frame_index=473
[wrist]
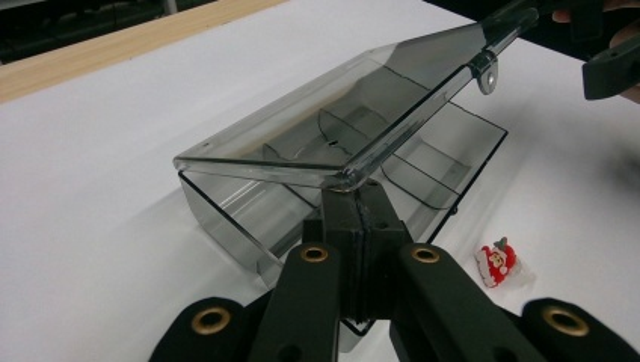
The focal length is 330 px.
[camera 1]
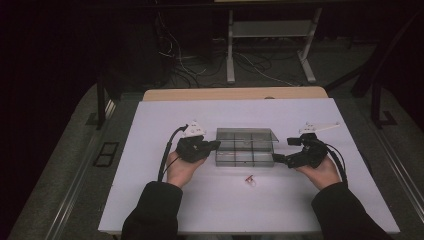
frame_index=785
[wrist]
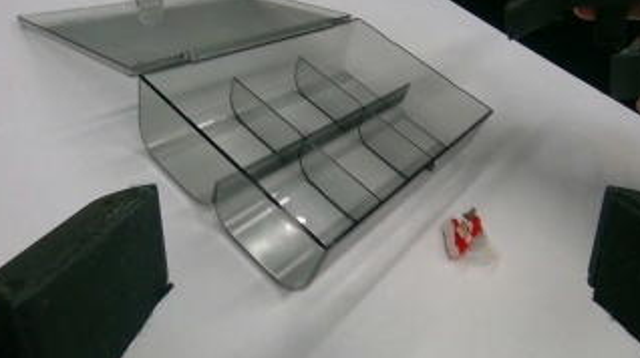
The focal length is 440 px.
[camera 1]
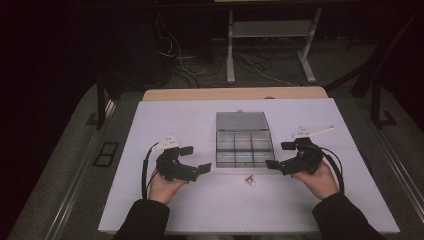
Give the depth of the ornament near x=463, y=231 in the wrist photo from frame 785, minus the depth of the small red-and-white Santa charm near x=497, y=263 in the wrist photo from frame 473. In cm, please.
5.5

